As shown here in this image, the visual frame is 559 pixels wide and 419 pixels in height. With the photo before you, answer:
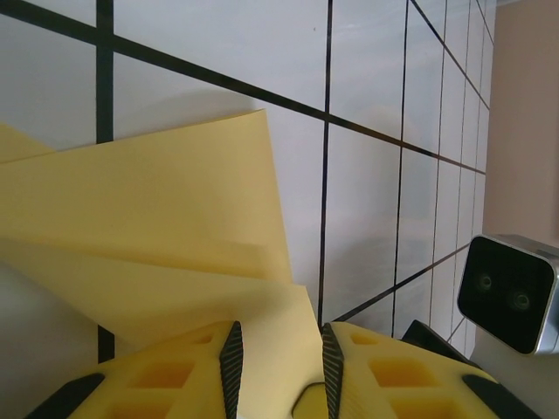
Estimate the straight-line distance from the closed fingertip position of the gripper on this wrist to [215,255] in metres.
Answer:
0.03

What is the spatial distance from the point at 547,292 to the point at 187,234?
0.14 m

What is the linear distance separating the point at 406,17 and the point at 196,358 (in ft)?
0.81

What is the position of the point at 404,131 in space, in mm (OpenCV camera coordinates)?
(88, -56, 238)

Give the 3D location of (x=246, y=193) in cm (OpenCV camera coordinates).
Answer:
(-1.1, -0.6, 11.8)

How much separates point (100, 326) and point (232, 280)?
0.127ft

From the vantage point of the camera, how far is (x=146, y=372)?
0.224ft

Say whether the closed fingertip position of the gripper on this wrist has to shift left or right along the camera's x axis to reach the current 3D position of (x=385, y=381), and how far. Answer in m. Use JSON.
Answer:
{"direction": "right", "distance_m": 0.021}

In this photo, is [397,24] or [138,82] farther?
[397,24]

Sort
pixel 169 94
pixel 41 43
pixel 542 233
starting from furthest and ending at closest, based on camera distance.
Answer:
pixel 542 233
pixel 169 94
pixel 41 43

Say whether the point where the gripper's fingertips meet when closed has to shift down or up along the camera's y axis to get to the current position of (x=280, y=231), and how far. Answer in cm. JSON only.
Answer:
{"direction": "up", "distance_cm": 2.6}

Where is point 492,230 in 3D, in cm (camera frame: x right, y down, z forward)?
(37.3, 3.2, 59.6)

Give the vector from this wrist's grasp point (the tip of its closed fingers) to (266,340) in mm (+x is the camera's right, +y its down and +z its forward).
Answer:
(-5, 10, 24)

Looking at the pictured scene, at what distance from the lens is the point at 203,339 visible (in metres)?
0.08

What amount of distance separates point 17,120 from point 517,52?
0.73m

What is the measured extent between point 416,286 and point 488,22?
43.3cm

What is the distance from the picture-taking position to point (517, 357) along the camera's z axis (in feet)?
0.47

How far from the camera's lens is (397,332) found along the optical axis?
0.25 m

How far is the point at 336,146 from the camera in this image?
0.543ft

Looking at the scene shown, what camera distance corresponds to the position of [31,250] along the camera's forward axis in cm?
7.0

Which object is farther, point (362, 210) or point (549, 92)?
point (549, 92)

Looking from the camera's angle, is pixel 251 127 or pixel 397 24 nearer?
pixel 251 127

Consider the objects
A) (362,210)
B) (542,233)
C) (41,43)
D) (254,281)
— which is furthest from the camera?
(542,233)

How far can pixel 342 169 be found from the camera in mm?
172

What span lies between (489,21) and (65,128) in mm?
606

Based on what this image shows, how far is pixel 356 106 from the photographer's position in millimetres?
180

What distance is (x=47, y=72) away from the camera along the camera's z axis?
0.230ft
